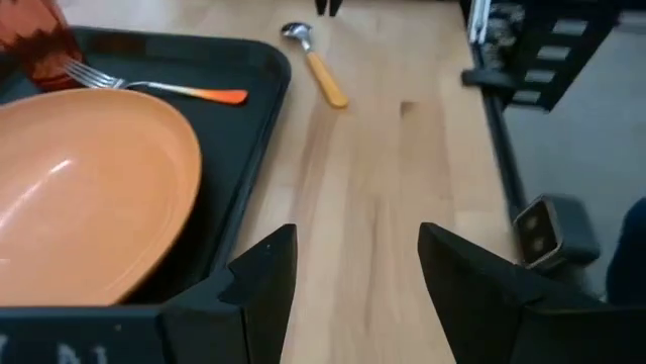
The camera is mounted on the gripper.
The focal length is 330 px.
Prompt: Tell me which of the spot at 201,206 and the spot at 117,277 is more distant from the lens.
Response: The spot at 201,206

Prompt: closest to cam between the spot at 564,205 and the spot at 131,182?
Response: The spot at 564,205

Prompt: Camera distance of the spot at 524,281?
Response: 6.6 cm

Prompt: As seen in the photo, which lies farther from the camera: the spot at 64,199 or the spot at 612,83?
Response: The spot at 612,83

Prompt: How far do you reckon the spot at 131,182 is from the spot at 564,205?
Response: 34.6 cm

